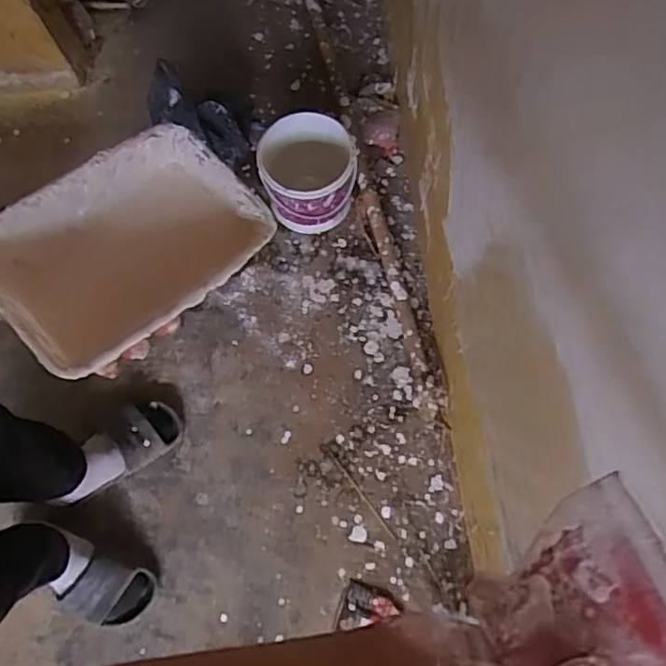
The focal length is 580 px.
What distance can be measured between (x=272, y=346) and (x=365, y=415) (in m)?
0.216

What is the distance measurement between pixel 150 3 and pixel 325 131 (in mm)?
638

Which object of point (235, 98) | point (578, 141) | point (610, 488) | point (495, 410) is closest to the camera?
point (610, 488)

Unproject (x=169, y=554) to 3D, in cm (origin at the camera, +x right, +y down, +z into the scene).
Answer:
(-28.0, 36.7, 106.1)

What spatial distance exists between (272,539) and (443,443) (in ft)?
1.110

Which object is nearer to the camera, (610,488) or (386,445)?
(610,488)

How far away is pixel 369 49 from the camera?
4.224ft

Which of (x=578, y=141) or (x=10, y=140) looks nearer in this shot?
(x=578, y=141)

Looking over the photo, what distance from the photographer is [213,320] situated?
45.51 inches

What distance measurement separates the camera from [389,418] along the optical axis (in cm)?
110.5

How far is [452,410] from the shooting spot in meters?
1.055

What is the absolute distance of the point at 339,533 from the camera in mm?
1064

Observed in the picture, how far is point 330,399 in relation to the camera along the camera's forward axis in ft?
3.656

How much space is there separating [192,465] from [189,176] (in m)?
0.773

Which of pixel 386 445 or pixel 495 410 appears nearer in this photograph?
pixel 495 410

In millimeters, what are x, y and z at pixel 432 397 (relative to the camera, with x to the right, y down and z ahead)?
(172, 105, 1054)

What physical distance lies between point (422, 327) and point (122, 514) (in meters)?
0.635

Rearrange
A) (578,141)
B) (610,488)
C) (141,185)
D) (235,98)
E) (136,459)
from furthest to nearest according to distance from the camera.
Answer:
(235,98)
(136,459)
(578,141)
(141,185)
(610,488)

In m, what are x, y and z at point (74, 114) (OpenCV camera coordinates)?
(-0.581, -0.491, 1.223)

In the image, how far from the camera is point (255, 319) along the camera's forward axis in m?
1.150

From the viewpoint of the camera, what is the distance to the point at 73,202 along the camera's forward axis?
15.18 inches

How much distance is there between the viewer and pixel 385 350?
1.124m

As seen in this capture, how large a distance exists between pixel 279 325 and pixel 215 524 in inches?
14.34
